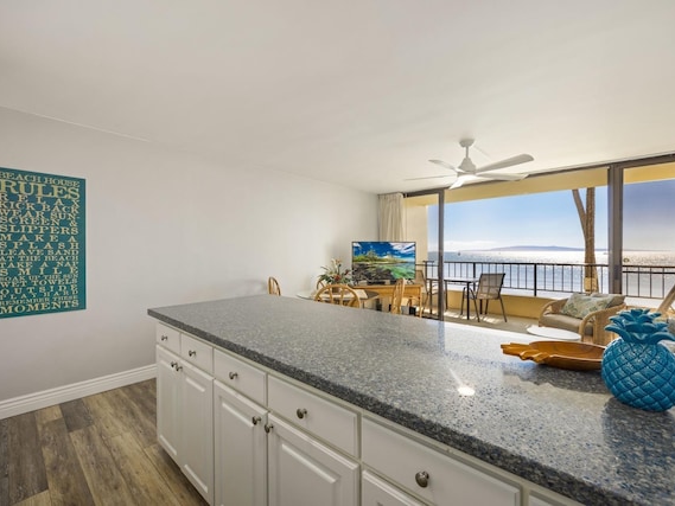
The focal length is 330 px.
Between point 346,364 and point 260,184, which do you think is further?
point 260,184

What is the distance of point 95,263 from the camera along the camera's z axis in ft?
9.77

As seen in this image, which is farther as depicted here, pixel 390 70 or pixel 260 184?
pixel 260 184

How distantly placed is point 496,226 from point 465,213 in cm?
77

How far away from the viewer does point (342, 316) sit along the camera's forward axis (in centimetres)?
189

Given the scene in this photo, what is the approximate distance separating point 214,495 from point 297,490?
0.68 metres

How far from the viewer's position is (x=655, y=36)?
178cm

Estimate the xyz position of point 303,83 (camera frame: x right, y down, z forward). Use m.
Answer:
(-0.23, -1.14, 2.24)

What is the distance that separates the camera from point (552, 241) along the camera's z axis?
713 centimetres

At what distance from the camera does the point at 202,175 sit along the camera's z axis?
12.5 ft

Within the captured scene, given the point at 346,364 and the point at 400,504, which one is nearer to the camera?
the point at 400,504

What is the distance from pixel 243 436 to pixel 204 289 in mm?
2743

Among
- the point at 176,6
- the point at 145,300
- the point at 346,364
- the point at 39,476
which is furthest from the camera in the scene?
the point at 145,300

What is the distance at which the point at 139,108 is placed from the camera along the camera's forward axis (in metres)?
2.57

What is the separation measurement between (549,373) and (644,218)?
4.46 meters

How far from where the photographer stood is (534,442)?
67cm

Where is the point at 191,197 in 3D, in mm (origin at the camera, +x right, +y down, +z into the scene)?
(-1631, -622, 3684)

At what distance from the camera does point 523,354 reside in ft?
3.56

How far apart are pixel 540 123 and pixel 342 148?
187 centimetres

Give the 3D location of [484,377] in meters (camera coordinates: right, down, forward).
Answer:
(0.44, 0.37, 1.01)

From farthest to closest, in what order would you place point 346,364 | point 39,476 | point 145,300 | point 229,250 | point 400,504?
point 229,250 → point 145,300 → point 39,476 → point 346,364 → point 400,504

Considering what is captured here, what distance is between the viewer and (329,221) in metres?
5.49

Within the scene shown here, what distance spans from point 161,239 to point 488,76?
3.22 metres
